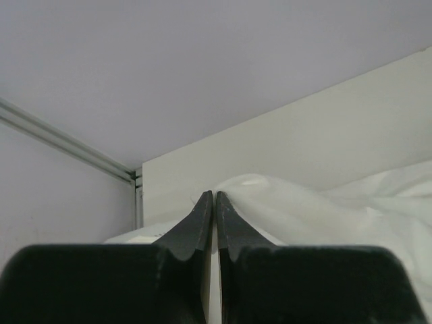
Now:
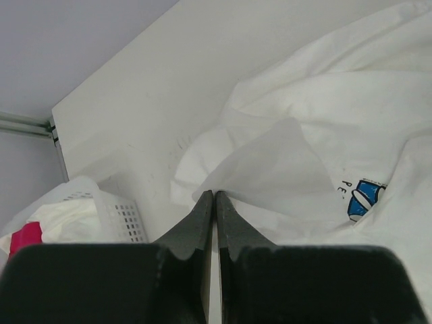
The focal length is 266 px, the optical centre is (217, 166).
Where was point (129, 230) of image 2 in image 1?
hidden
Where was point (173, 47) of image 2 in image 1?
[255, 143]
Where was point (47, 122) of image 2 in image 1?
[133, 171]
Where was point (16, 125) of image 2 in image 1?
[113, 169]
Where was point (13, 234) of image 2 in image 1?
hidden
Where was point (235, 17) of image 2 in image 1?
[306, 135]
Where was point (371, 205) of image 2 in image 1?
hidden
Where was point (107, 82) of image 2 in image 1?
[196, 154]
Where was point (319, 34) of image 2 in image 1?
[367, 160]
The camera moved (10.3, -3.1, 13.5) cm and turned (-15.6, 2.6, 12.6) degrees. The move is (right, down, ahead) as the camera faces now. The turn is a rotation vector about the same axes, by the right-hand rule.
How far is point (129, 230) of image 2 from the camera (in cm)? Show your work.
Same point in image 1: hidden, so can't triangulate
Depth: about 39.6 cm
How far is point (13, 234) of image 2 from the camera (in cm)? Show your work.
Same point in image 1: hidden, so can't triangulate
Depth: about 43.1 cm
